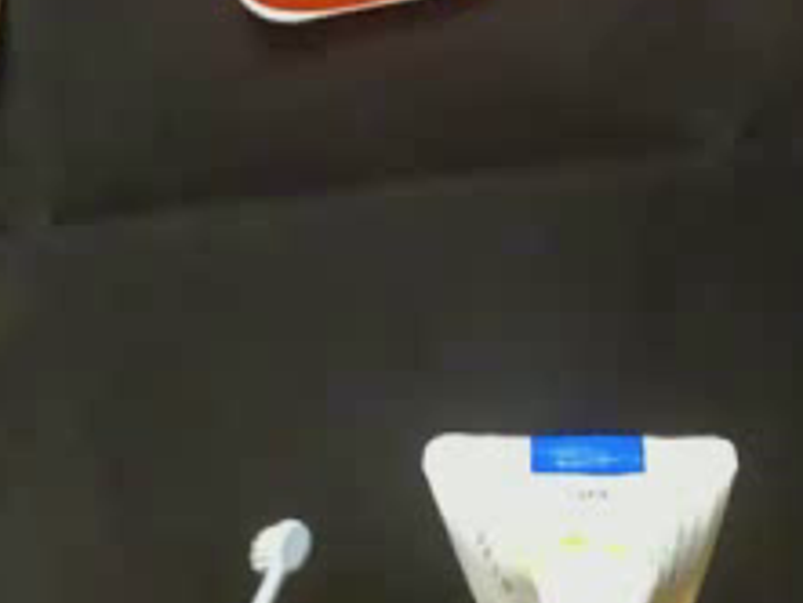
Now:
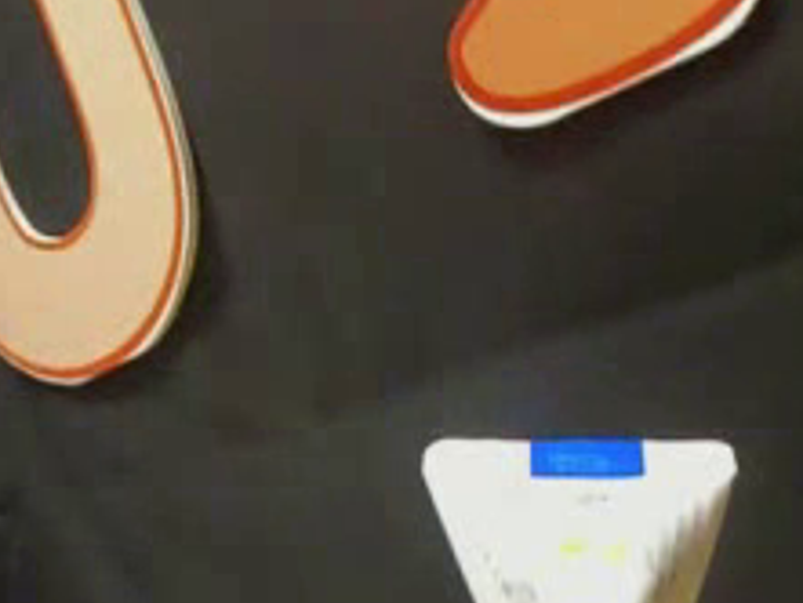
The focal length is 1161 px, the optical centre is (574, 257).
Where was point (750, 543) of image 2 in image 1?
[368, 396]
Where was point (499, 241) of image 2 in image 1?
[236, 110]
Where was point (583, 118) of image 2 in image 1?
[325, 24]
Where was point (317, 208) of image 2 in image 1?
[90, 51]
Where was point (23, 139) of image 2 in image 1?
out of view
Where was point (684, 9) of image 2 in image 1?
out of view
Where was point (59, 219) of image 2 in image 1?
out of view
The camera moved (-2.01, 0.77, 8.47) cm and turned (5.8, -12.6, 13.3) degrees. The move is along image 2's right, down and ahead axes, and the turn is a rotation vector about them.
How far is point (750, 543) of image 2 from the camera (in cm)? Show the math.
Match in image 1: (368, 396)
Lens distortion: too large to triangulate
Estimated depth ≈ 38.6 cm
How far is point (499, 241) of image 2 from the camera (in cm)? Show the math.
Match in image 1: (236, 110)
Lens distortion: too large to triangulate
Estimated depth ≈ 40.8 cm
